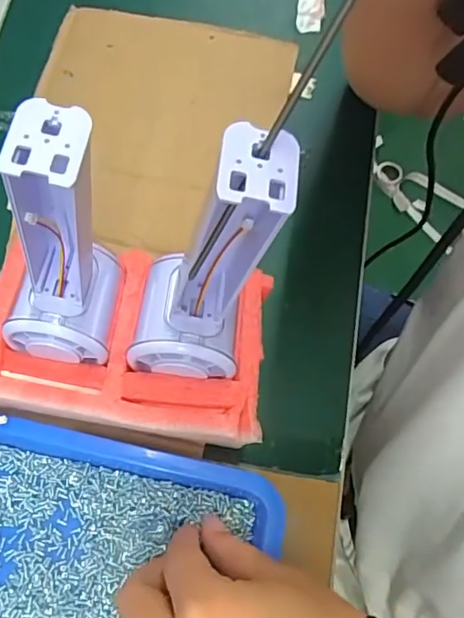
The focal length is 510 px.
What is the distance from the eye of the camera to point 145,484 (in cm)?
27.8

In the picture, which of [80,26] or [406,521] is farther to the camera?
[80,26]

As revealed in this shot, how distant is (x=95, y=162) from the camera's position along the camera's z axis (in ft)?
1.182

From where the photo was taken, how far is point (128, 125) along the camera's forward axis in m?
0.382

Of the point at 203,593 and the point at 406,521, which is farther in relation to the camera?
the point at 406,521

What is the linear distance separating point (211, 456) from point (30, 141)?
0.663 ft

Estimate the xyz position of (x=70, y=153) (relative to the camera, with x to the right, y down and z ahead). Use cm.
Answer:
(-5.5, -5.0, 17.0)

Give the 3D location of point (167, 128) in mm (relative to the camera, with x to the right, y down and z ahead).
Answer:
(-52, -128, 389)

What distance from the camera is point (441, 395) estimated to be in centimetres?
32.8

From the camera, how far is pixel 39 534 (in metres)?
0.261

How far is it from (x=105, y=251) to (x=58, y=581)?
182mm

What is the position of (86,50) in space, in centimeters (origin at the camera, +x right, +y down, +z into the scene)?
(-11.3, -18.8, 39.1)

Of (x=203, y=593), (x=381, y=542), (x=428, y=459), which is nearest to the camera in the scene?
(x=203, y=593)

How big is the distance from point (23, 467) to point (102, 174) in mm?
205

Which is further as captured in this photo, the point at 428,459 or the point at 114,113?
the point at 114,113

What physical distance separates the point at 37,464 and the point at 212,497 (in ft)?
0.336

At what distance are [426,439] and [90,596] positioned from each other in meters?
0.225

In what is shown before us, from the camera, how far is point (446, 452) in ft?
1.077

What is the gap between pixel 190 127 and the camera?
1.272 ft

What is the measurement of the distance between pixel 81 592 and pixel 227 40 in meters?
0.391

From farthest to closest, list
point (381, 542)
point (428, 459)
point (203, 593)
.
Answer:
point (381, 542) → point (428, 459) → point (203, 593)

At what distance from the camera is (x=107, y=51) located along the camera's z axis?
397 millimetres

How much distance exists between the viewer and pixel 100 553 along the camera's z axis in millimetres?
263
